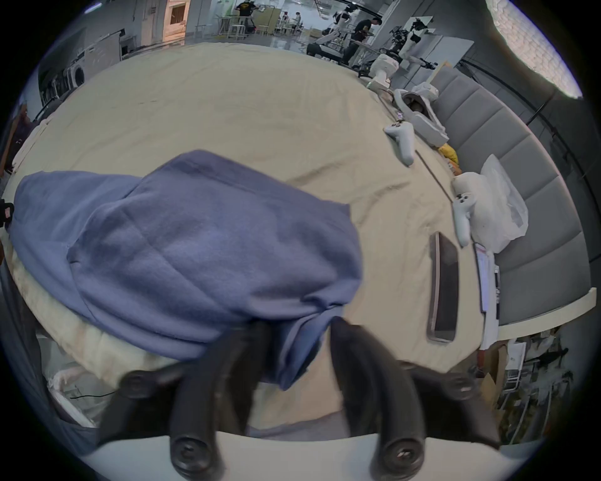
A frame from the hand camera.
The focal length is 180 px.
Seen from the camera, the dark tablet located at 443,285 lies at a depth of 196 mm.
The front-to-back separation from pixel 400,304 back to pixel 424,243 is 50 mm.
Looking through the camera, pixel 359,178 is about 218 mm away.
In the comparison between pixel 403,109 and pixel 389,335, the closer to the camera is pixel 389,335.
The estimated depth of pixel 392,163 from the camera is 267 mm.
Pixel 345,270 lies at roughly 142 mm from the camera.
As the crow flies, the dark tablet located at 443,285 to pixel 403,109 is 530 mm.
